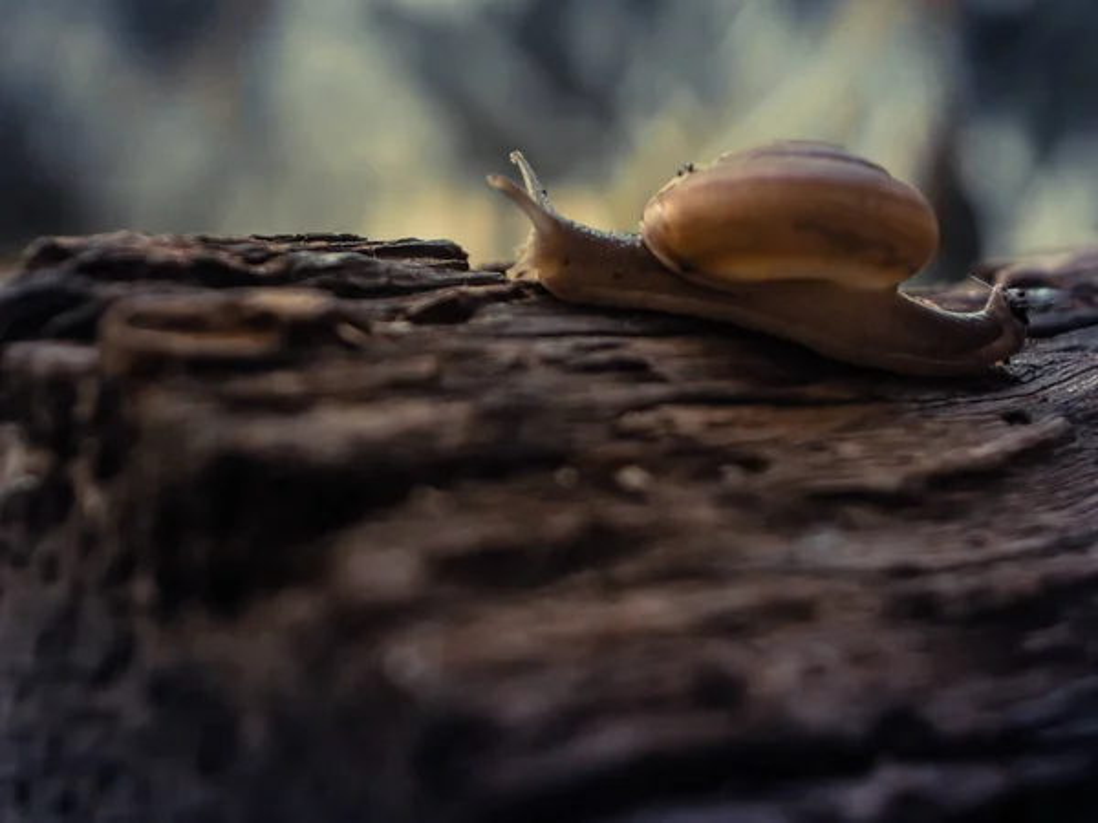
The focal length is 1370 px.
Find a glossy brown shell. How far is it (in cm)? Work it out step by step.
Location: (791, 218)
Endpoints: (645, 214), (937, 225)
Size in pixels = sqrt((937 - 645)**2 + (225 - 214)**2) = 292 px
Real size ~ 2.4 cm
Depth = focal length * real size / size in pixels = 1370 * 2.4 / 292 = 11.3 cm
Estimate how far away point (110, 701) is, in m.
0.093
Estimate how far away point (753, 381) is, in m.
0.110
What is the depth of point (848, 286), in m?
0.115
